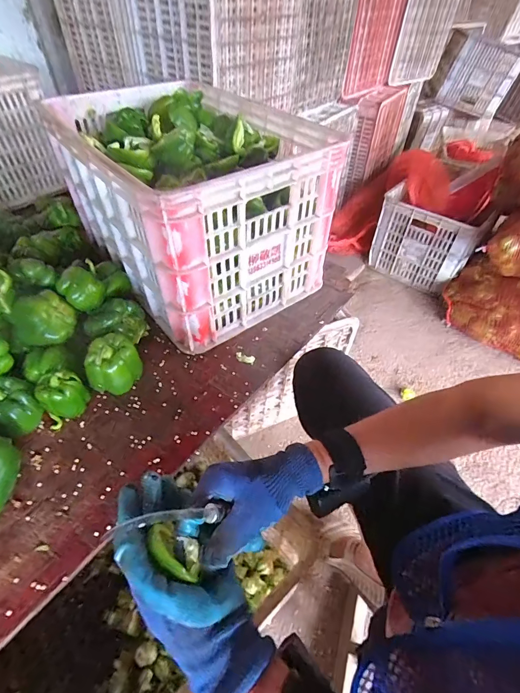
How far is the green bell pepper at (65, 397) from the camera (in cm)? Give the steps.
Opposite edges: (46, 374), (79, 417)
Physical span ≈ 8.1 cm
Span in the image = √((79 - 46)² + (417 - 374)²) = 54 px
Focal length ≈ 350 px
Distance from the camera = focal length × physical span / span in the image = 350 × 8.1 / 54 = 52.5 cm
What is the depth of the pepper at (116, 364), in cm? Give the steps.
Opposite edges: (113, 332), (114, 396)
Physical span ≈ 10.1 cm
Span in the image = √((114 - 113)² + (396 - 332)²) = 64 px
Distance from the camera = focal length × physical span / span in the image = 350 × 10.1 / 64 = 55.2 cm
